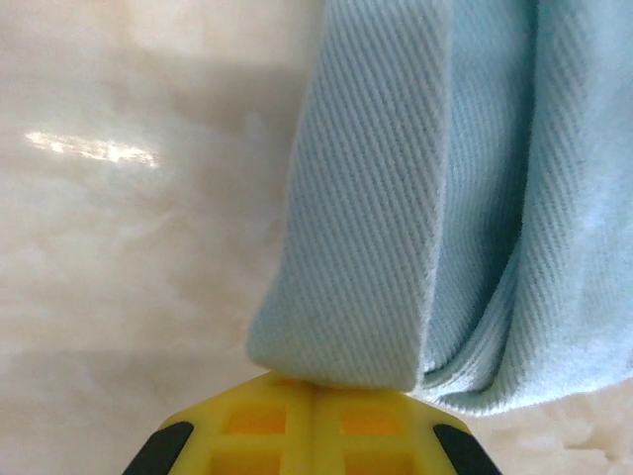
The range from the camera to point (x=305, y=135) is 7 centimetres.
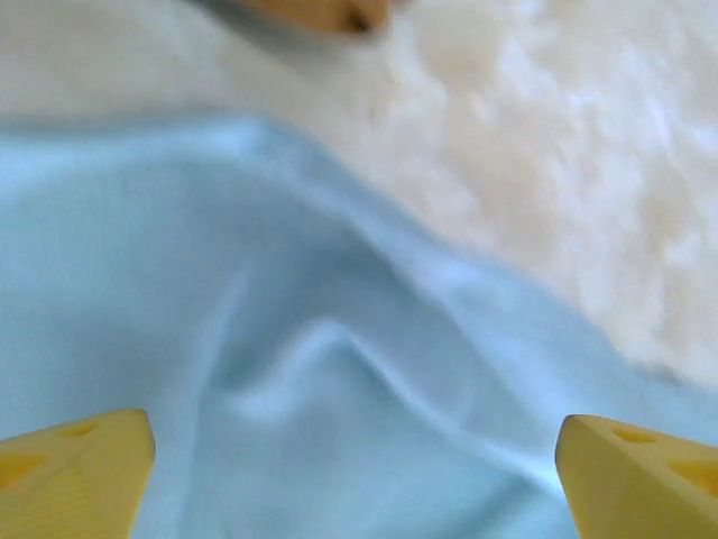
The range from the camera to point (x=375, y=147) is 17 centimetres.
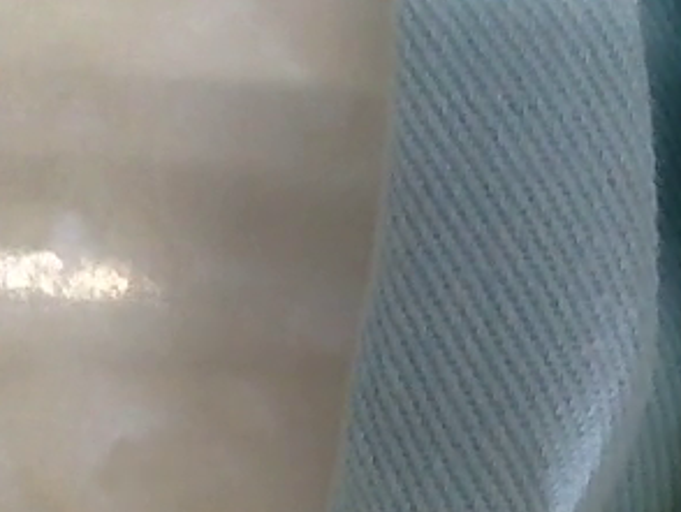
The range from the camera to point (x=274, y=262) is 12 centimetres.
